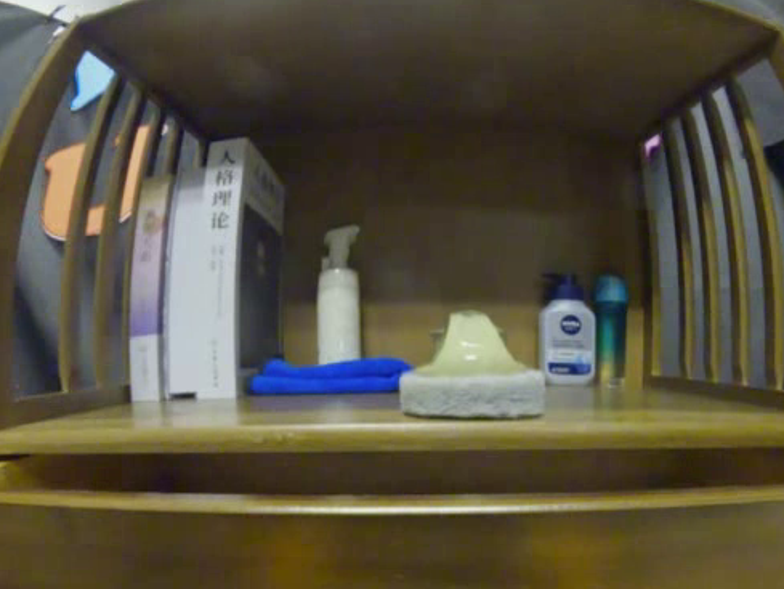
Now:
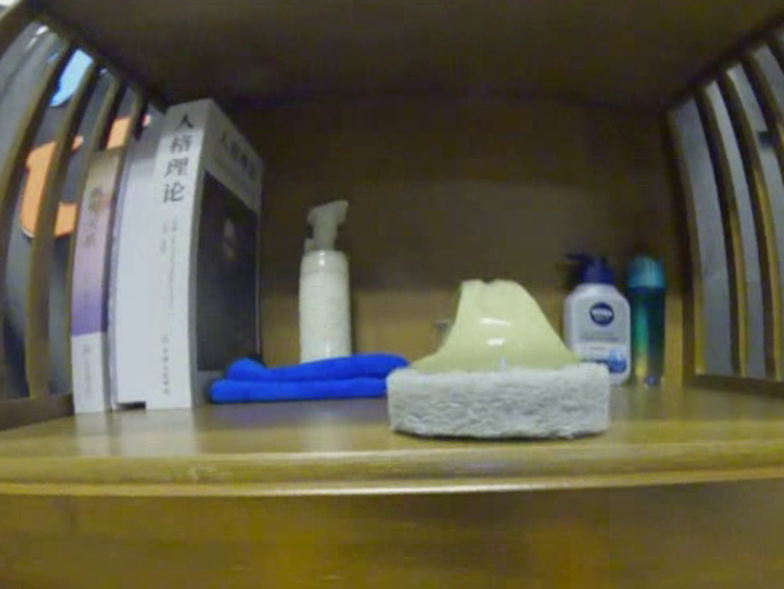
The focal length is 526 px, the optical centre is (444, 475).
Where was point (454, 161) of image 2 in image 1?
[450, 190]
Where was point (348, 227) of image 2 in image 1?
[359, 247]
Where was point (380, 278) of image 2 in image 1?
[386, 291]
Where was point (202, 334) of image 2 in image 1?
[242, 338]
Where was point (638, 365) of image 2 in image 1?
[603, 368]
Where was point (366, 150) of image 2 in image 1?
[374, 178]
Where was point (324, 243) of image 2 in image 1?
[338, 261]
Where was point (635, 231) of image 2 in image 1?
[604, 253]
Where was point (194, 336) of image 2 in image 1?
[237, 340]
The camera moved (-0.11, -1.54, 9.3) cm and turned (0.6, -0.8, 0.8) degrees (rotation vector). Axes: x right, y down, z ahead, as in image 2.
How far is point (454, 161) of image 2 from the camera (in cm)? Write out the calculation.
Match in image 1: (450, 190)
Lens distortion: too large to triangulate
Depth by eye ≈ 42.2 cm
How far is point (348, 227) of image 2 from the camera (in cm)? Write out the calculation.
Match in image 1: (359, 247)
Lens distortion: too large to triangulate
Depth by eye ≈ 43.3 cm
